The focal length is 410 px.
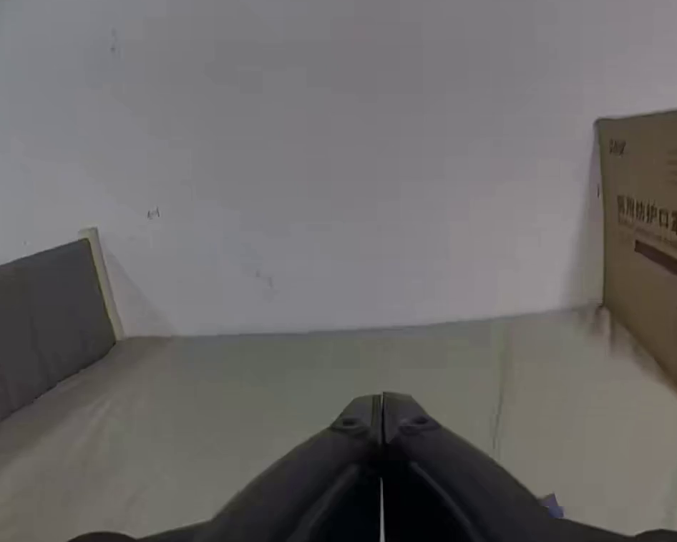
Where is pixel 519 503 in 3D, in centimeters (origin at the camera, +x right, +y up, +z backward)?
(3.2, -4.3, -6.2)

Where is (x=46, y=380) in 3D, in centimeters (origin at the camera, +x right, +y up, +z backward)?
(-82.2, -32.3, -94.1)

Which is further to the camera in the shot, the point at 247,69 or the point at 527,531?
the point at 247,69

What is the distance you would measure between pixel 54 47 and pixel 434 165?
138.8 centimetres

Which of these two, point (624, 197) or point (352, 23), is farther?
point (352, 23)

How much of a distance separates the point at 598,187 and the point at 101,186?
1.486 meters

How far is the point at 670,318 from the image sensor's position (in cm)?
59.6

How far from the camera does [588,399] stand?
1.978 feet

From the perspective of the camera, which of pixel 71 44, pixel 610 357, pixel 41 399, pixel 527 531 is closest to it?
pixel 527 531

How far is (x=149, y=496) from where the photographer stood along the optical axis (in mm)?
549

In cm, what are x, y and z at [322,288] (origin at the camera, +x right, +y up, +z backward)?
(-4.5, -4.9, -111.3)

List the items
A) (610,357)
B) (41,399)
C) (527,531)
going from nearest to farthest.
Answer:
(527,531) → (610,357) → (41,399)

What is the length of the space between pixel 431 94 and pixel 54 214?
1344 millimetres

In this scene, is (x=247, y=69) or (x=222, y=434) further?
(x=247, y=69)

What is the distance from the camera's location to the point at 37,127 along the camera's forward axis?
118.6cm

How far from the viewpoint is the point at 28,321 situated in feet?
2.998

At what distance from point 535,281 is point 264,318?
76.5 cm

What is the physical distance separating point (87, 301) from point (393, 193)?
3.291 feet

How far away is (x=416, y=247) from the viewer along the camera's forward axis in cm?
102.7

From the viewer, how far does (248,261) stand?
113.7cm

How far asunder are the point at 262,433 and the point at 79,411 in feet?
1.616

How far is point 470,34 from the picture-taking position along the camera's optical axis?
2.773ft

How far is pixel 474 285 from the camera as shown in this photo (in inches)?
40.29
